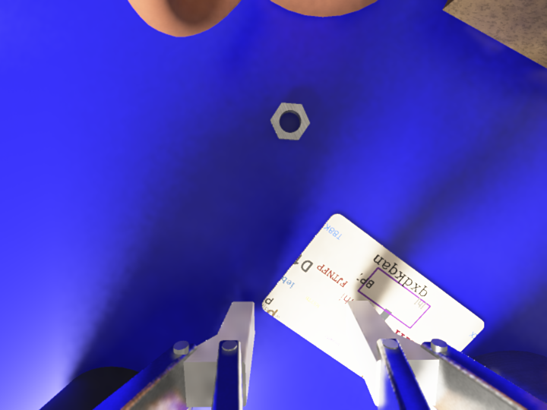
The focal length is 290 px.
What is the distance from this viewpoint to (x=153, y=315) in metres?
0.131

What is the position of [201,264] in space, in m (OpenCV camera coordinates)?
(-0.031, 0.026, 0.126)

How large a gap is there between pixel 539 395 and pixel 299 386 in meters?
0.093

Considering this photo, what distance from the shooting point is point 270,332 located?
0.432ft

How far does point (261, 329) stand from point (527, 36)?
0.150 meters

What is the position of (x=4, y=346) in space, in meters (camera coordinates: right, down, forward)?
(-0.124, 0.065, 0.134)

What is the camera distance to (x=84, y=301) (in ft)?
0.426

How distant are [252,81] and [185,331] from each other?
112 millimetres

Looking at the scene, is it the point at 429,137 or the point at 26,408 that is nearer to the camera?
the point at 429,137

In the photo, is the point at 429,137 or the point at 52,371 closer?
the point at 429,137

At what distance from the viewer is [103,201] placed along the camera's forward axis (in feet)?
0.398

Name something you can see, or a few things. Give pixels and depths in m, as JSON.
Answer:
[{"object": "card", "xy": [362, 277], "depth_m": 0.126}, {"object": "nut", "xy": [295, 111], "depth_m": 0.108}]

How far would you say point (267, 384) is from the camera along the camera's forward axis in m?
0.137

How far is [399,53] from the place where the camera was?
0.110 metres

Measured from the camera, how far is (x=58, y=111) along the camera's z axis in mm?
115

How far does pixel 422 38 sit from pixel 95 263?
0.526 feet

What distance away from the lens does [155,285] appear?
0.128 meters
